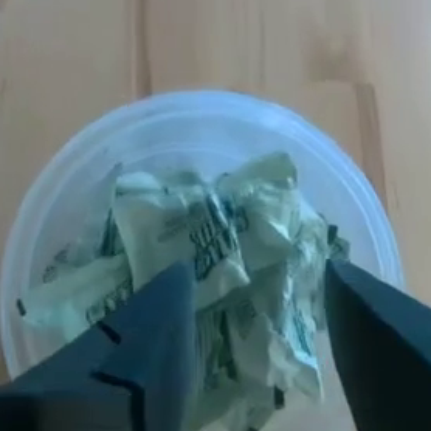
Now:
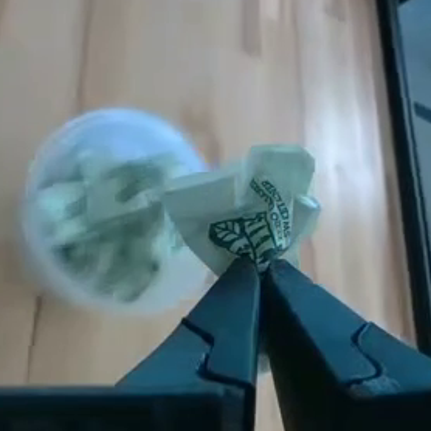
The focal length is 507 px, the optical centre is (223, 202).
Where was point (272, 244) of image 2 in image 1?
moved
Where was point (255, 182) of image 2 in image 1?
moved
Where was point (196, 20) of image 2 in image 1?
out of view
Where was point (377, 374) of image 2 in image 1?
on the gripper
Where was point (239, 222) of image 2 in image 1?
moved
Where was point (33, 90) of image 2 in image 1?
[73, 67]
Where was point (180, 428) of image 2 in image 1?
on the gripper
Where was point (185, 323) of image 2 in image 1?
on the gripper
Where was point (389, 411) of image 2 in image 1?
on the gripper
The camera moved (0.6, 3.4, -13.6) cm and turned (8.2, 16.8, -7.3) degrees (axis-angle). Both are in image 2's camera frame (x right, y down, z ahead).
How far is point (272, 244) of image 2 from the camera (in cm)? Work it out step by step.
In image 1: it moved, so can't triangulate
Depth ≈ 11.7 cm
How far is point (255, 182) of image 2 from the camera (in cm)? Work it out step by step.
In image 1: it moved, so can't triangulate
Depth ≈ 12.3 cm
